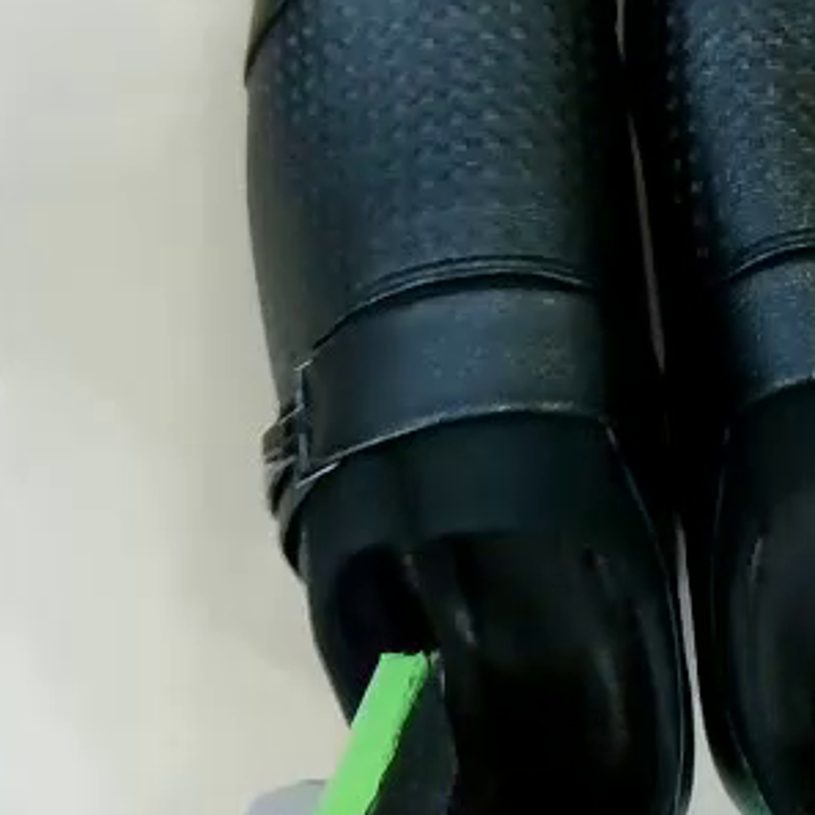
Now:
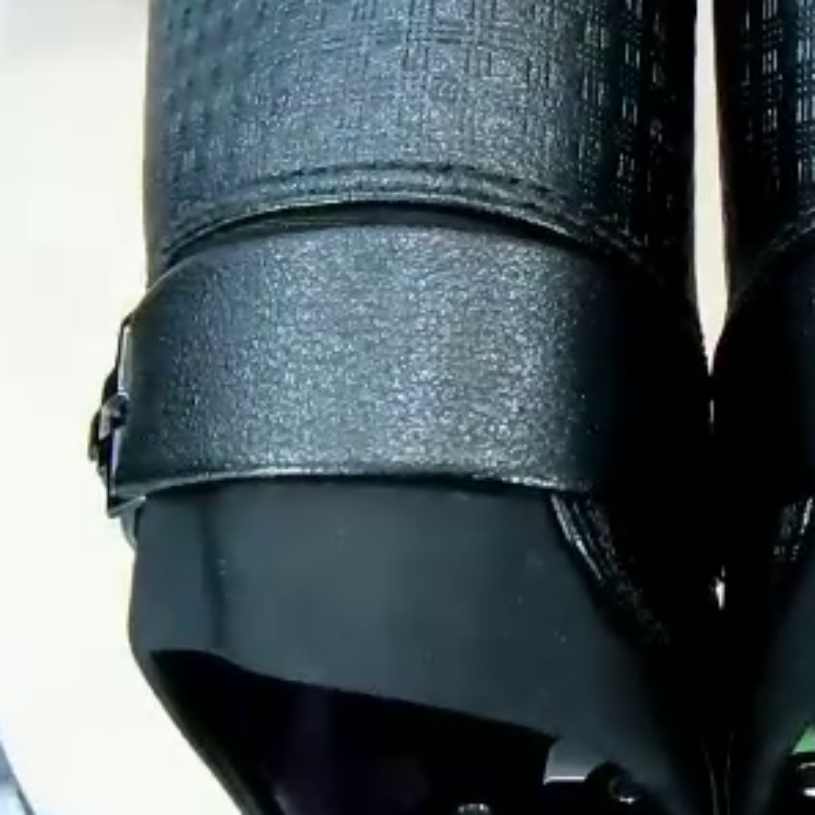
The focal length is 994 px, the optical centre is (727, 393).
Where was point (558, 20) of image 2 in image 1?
moved
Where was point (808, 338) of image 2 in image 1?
moved
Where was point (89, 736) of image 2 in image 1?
out of view
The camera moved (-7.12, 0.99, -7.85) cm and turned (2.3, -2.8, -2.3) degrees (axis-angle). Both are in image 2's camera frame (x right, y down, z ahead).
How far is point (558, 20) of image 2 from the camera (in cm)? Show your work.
Same point in image 1: it moved, so can't triangulate
Estimated depth ≈ 9.9 cm
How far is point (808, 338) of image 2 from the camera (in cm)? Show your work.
Same point in image 1: it moved, so can't triangulate
Estimated depth ≈ 10.4 cm
